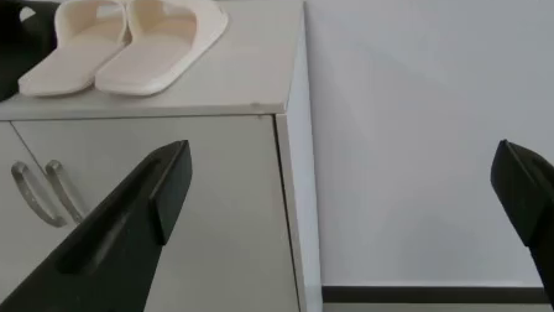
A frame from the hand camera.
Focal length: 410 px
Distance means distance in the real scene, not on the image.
Prompt: Point 139,108 from point 58,134, distance?
Response: 0.094 meters

Prompt: Can you measure point 119,114 to point 24,145?
Response: 0.119 meters

Prompt: Estimate how far from the lens point 119,114 is.
Response: 0.394 meters

Prompt: Need depth of point 139,108 from the camera.
Response: 0.388 meters

Prompt: quick q: point 24,145 under 1 meter from the cam? True or false?
Response: True

Prompt: What depth does the camera see point 58,134 at?
Response: 0.417 meters

